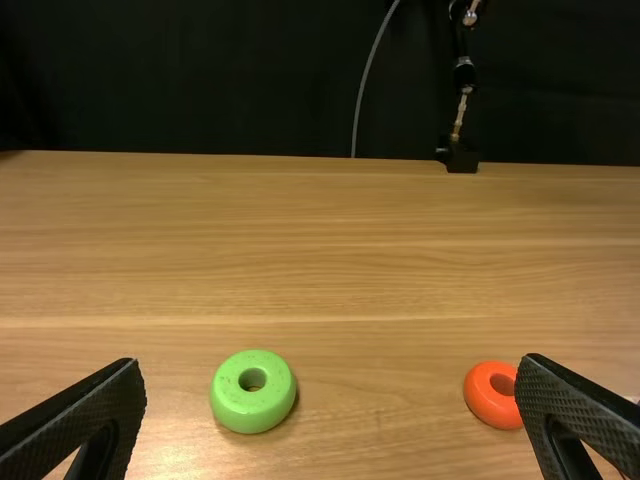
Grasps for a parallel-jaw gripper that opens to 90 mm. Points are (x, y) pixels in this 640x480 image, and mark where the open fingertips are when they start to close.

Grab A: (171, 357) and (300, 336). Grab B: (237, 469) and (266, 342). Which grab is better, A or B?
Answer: B

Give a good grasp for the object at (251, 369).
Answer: [[193, 404], [311, 390]]

